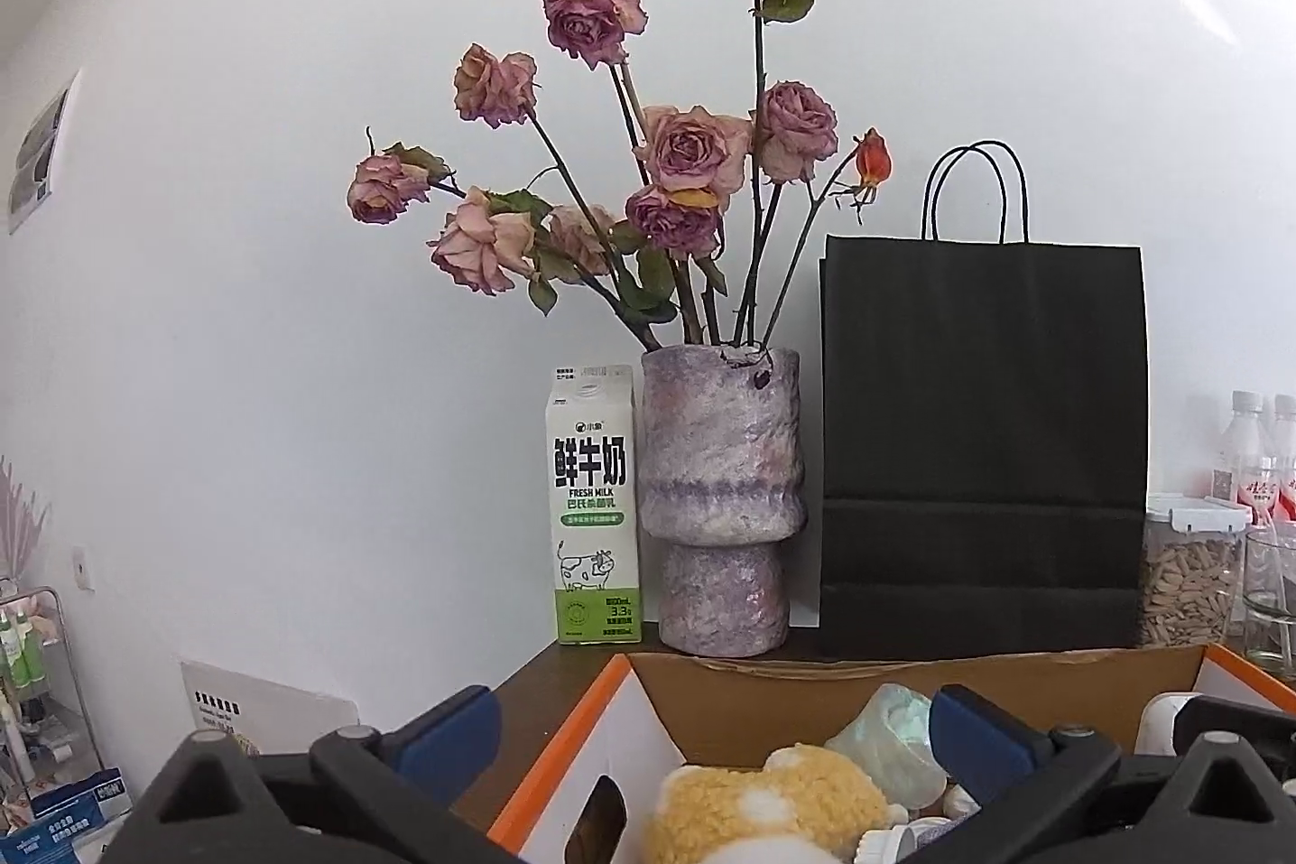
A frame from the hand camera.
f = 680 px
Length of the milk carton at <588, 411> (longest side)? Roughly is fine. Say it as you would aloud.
Twenty-three centimetres.
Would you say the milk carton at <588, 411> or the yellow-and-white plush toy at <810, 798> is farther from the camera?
The milk carton.
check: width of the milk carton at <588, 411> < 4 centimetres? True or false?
False.
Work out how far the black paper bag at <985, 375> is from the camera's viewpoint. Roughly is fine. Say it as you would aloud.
Forty-six centimetres.
